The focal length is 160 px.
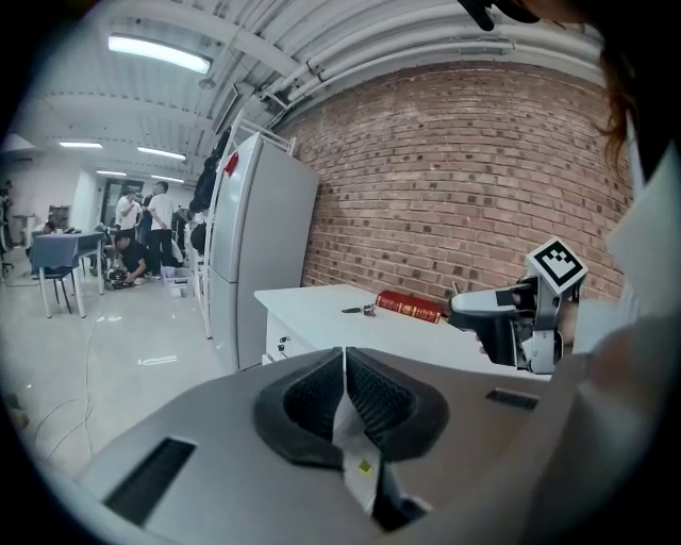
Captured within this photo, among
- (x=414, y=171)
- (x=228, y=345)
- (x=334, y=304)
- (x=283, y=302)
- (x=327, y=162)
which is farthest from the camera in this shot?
(x=327, y=162)

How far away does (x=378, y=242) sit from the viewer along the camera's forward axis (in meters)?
0.906

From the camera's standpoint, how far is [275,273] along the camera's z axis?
1.005 meters

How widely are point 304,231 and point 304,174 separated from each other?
15.86 inches

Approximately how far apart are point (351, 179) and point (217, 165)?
50.89 inches

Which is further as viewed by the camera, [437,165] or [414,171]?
[414,171]

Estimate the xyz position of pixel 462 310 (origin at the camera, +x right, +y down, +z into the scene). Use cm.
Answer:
(17.0, 5.5, 19.2)

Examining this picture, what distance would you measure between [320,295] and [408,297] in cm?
41.2

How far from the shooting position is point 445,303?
2.263ft

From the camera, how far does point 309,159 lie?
1.292 m

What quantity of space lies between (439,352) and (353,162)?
118.9cm

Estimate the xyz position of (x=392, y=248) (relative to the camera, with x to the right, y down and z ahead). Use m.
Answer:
(0.278, -0.126, 0.857)

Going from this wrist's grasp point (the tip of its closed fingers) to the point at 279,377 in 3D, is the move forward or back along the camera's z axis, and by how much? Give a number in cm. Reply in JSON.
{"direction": "back", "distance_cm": 4.3}

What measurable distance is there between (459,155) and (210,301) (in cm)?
190.7

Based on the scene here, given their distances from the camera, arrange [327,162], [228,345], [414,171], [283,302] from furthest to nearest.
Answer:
[327,162] → [228,345] → [414,171] → [283,302]

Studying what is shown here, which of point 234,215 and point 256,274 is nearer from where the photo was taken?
point 234,215

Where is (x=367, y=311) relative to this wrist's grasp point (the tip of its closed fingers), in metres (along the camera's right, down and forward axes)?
(0.085, 0.089, 0.446)

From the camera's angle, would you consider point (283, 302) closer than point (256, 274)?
Yes

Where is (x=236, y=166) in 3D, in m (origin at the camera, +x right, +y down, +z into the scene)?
(-0.632, -0.634, 0.767)

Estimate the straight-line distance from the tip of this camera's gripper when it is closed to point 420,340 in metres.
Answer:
0.426

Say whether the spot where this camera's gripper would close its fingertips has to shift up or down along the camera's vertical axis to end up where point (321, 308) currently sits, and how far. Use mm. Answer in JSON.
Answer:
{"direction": "down", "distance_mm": 78}

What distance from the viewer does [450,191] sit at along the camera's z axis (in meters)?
0.661

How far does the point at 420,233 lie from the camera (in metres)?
0.763

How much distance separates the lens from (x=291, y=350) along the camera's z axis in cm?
49.7

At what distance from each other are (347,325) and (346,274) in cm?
59.2

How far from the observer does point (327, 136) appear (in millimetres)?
1163

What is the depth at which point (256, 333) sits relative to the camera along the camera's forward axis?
97.7cm
